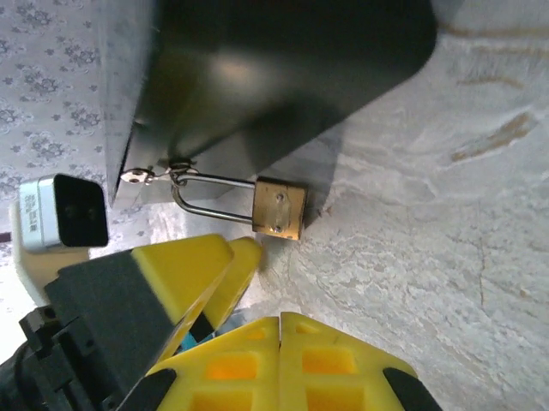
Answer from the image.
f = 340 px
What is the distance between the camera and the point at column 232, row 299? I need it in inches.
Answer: 8.6 inches
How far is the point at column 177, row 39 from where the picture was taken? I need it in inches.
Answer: 2.8 inches
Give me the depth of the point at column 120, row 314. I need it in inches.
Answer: 5.2 inches
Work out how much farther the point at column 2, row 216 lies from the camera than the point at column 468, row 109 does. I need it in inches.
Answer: 19.0 inches
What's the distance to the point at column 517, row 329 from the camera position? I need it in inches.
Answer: 3.6 inches
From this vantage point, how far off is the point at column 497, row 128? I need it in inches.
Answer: 3.6 inches
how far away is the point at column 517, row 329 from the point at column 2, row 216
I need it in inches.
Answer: 28.9 inches
